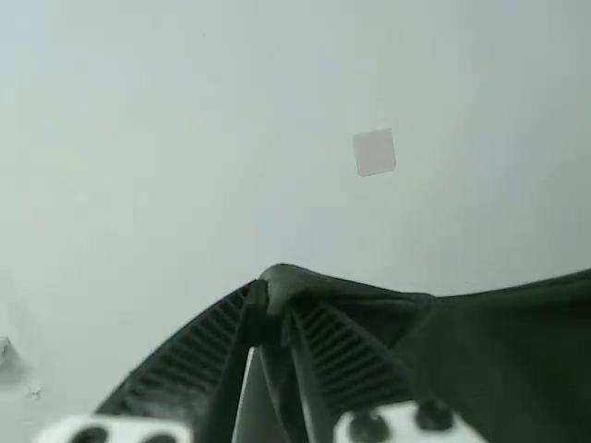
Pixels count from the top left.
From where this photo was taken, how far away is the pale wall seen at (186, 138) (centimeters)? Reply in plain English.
From the lens, the pale wall seen at (186, 138) is about 52.2 centimetres away.
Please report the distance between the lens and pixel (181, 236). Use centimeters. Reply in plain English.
The depth of pixel (181, 236) is 54.2 centimetres.
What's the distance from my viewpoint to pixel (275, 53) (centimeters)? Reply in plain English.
The distance between the camera and pixel (275, 53) comes out to 51.7 centimetres.
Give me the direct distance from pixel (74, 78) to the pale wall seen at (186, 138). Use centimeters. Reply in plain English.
The actual distance between pixel (74, 78) and the pale wall seen at (186, 138) is close to 14.4 centimetres.
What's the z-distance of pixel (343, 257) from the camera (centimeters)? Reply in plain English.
Relative to the camera, pixel (343, 257) sits at a depth of 57.4 centimetres.
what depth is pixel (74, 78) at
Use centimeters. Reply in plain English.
The z-distance from the camera to pixel (74, 78) is 49.6 centimetres.
